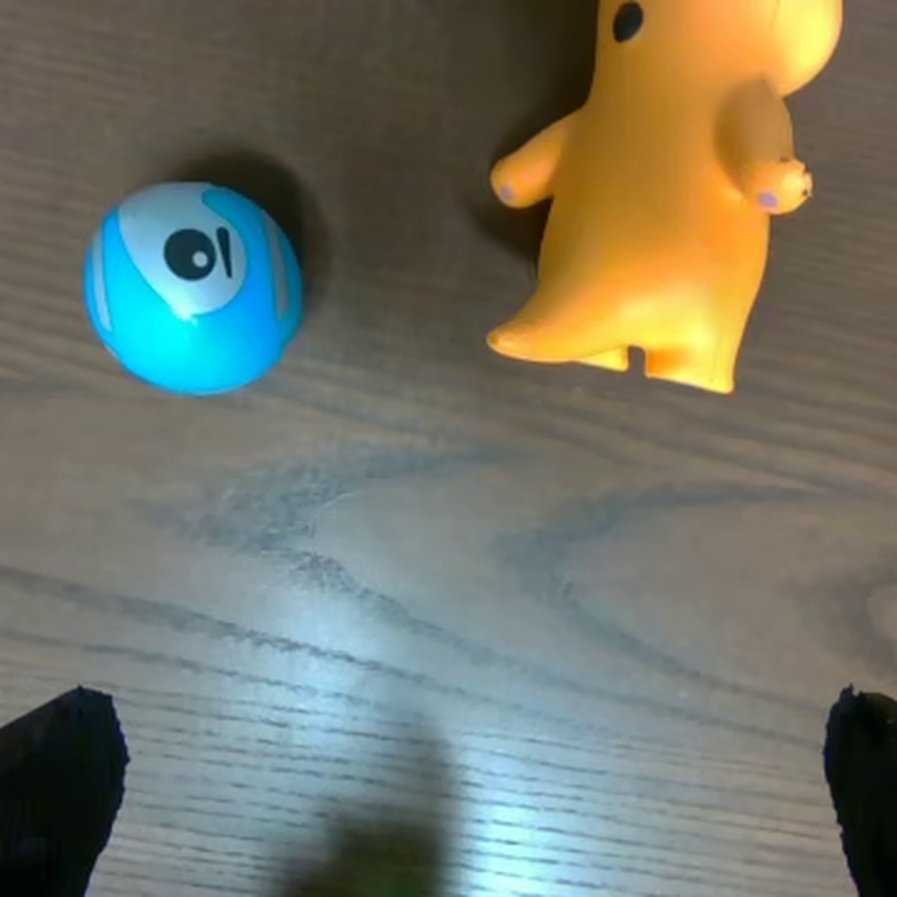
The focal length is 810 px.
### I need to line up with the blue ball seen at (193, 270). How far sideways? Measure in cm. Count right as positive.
-6.9

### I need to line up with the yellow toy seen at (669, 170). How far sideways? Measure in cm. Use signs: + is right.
5.2

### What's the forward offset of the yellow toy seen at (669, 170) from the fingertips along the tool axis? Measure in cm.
14.5

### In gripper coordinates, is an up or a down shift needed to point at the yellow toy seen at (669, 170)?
up

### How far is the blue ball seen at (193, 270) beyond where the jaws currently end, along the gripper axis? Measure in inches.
5.2

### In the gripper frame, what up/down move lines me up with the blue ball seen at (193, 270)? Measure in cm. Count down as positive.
-2.3

